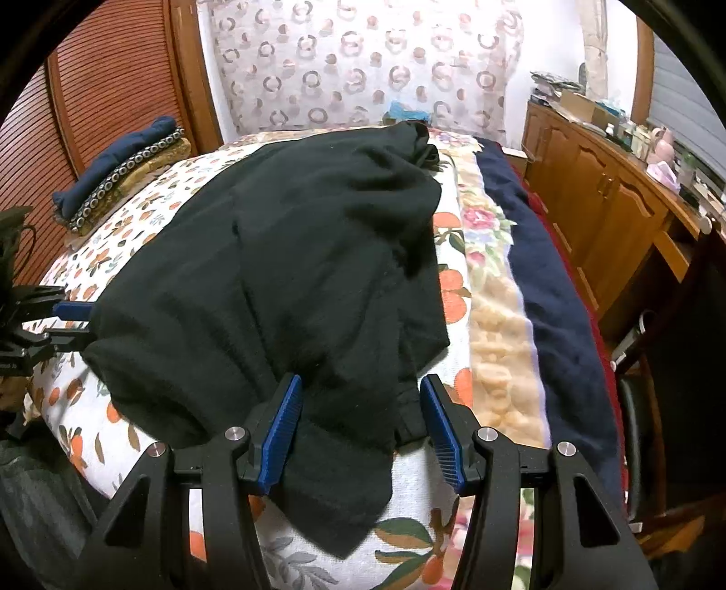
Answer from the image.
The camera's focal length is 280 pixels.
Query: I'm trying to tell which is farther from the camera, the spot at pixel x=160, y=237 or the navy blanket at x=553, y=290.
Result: the navy blanket at x=553, y=290
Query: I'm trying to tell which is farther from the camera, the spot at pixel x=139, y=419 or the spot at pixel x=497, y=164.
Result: the spot at pixel x=497, y=164
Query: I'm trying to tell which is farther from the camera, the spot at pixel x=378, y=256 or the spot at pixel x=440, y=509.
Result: the spot at pixel x=378, y=256
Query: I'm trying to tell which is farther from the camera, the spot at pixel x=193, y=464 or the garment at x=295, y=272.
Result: the garment at x=295, y=272
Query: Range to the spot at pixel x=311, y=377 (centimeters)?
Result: 11.6 cm
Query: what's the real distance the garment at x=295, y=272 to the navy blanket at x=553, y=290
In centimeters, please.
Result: 51.9 cm
